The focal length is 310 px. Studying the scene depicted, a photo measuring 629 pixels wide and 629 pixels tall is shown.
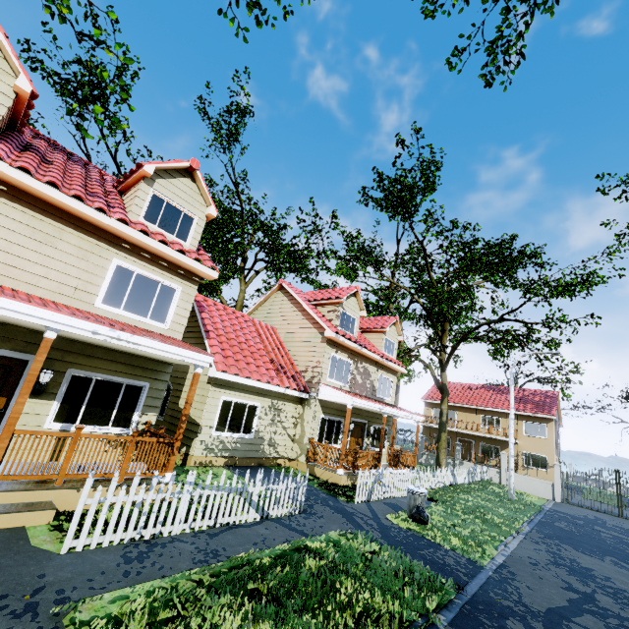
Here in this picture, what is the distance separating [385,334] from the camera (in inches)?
789

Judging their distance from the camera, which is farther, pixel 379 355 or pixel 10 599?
pixel 379 355

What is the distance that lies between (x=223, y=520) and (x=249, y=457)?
6.04 meters

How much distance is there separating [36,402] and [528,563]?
43.1ft

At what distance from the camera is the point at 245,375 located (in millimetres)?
12016

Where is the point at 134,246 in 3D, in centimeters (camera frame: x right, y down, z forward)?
(-509, -193, 888)

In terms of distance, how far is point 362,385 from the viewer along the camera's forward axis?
17672 mm

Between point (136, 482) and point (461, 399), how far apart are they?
38.8 m

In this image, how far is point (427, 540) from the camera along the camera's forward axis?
8594 mm

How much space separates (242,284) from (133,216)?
22.4 metres

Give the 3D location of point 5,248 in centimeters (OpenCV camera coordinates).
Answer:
(-675, -145, 686)

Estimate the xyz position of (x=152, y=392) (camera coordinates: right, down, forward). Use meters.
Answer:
(-4.66, 2.25, 9.07)

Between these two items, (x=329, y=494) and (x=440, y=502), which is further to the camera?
(x=440, y=502)

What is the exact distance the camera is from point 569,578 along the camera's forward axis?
806 cm

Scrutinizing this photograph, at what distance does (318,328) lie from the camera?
1598 centimetres

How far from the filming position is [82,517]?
5852 mm

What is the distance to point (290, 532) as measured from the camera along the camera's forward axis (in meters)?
7.19

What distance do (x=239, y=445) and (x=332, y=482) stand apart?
159 inches

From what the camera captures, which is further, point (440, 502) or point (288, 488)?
point (440, 502)

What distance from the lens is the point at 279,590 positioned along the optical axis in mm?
4754

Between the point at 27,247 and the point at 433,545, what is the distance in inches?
487

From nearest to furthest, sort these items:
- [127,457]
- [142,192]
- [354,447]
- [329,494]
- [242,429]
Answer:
[127,457] → [142,192] → [329,494] → [242,429] → [354,447]

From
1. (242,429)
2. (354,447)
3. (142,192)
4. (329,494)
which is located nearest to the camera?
(142,192)
